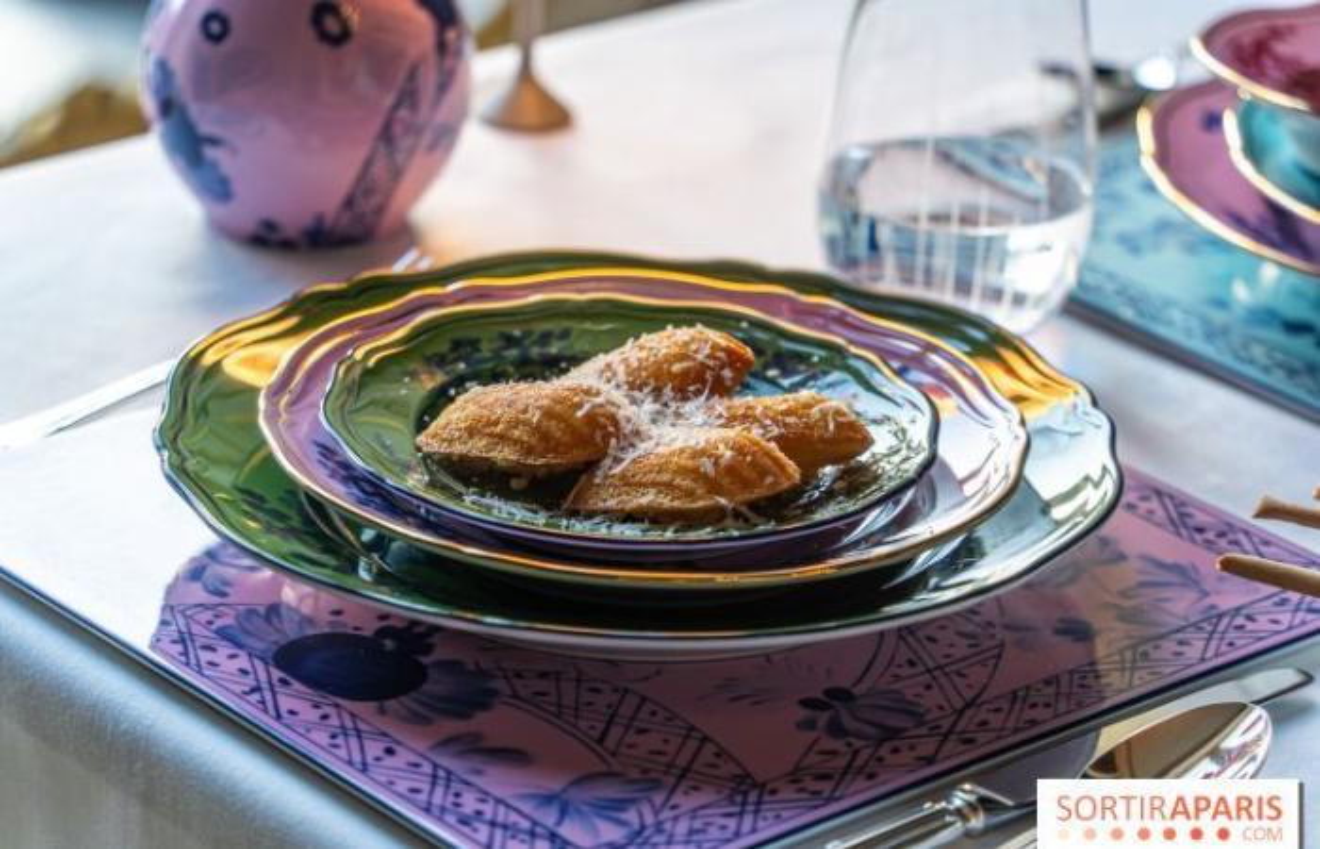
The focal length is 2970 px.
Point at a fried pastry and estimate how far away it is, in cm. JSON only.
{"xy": [687, 478], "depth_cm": 91.2}
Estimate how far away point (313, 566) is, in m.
0.896
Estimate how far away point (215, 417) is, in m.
0.980
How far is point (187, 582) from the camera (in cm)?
95.1
